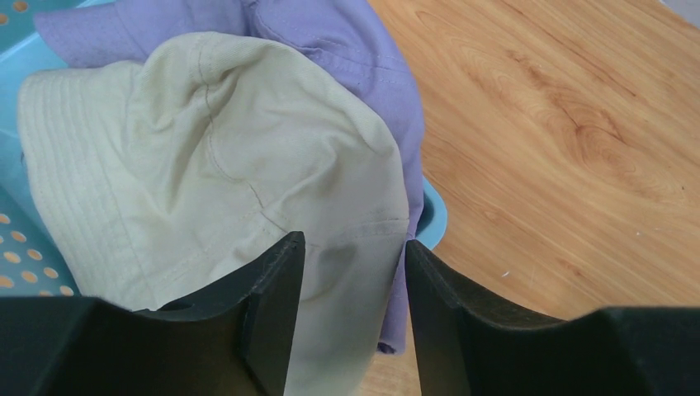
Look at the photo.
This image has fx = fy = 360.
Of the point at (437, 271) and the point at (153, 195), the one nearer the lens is the point at (437, 271).
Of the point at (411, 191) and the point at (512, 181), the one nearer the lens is the point at (411, 191).
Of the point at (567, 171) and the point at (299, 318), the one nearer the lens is the point at (299, 318).
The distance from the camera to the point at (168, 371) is forty-nine millimetres.
